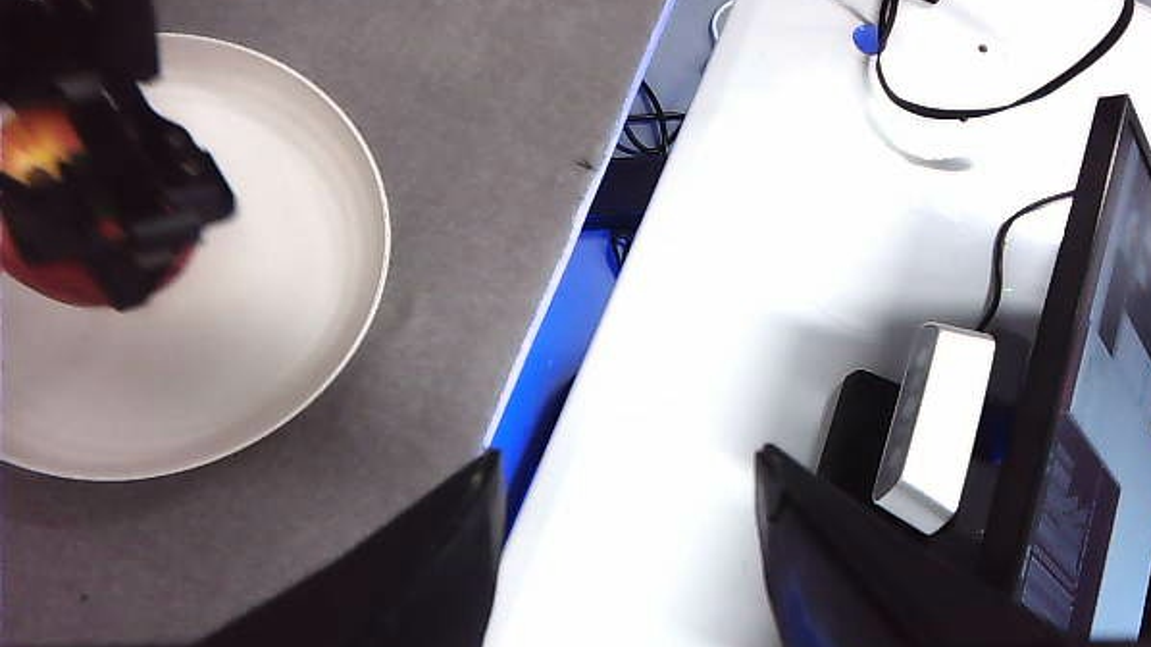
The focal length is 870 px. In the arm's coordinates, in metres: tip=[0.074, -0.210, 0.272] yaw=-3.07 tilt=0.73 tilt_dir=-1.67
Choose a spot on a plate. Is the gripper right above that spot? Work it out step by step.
Plate: pixel (164, 386)
Going straight down, the gripper lands at: (542, 578)
Offset right in the picture ≈ -0.162 m
Offset up in the picture ≈ 0.078 m
Picture right, in the arm's axes = (cos(yaw), sin(yaw)) = (cos(-3.07), sin(-3.07)) = (-0.997, -0.072)
Picture up, in the arm's axes = (-sin(yaw), cos(yaw)) = (0.072, -0.997)
Move = offset right × picture right + offset up × picture up = -0.162 × (-0.997, -0.072) + 0.078 × (0.072, -0.997) = (0.167, -0.066) m
Goal = tip + move = (0.074, -0.210) + (0.167, -0.066) = (0.241, -0.276) m
Length of the move = √(0.167² + (-0.066)²) = 0.180 m
Lined up (within 0.02 m)? 0.180 ≥ 0.02, so no
